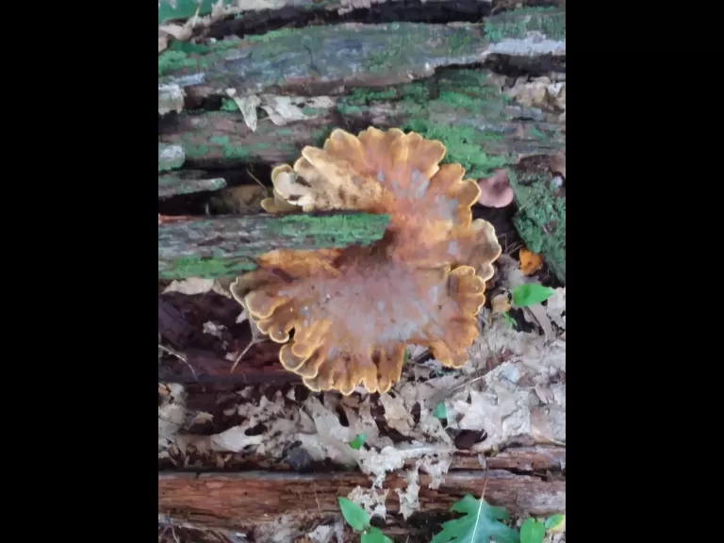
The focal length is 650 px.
From the lens, the fallen log @ (328, 486) is about 58.7cm away.
The mushroom @ (380, 274) lies at roughly 56.5cm from the camera.
The estimated depth of the decaying wood @ (360, 54) from the camera is 57.5cm.
